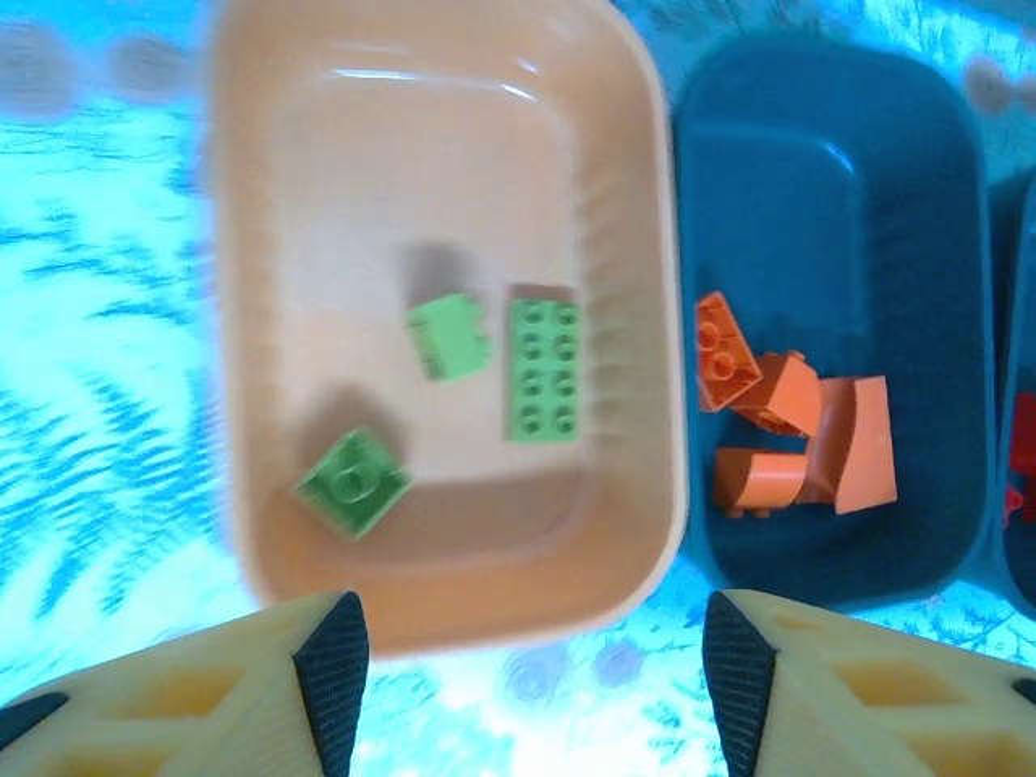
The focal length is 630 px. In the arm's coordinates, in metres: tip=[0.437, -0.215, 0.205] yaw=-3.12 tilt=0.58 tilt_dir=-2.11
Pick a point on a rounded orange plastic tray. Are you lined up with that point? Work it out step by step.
Rounded orange plastic tray: pixel (242, 326)
Where the gripper would land: (397, 491)
Gap right in the image ≈ -0.058 m
Gap up in the image ≈ 0.066 m
Image right, in the arm's axes = (cos(yaw), sin(yaw)) = (cos(-3.12), sin(-3.12)) = (-1.000, -0.022)
Image up, in the arm's axes = (-sin(yaw), cos(yaw)) = (0.022, -1.000)
Move = gap right * image right + gap up * image up = -0.058 * (-1.000, -0.022) + 0.066 * (0.022, -1.000) = (0.059, -0.065) m
New position = tip + move = (0.437, -0.215) + (0.059, -0.065) = (0.496, -0.280) m
Length of the move = sqrt(0.059^2 + (-0.065)^2) = 0.088 m
Lined up (within 0.02 m)? 0.088 >= 0.02, so no
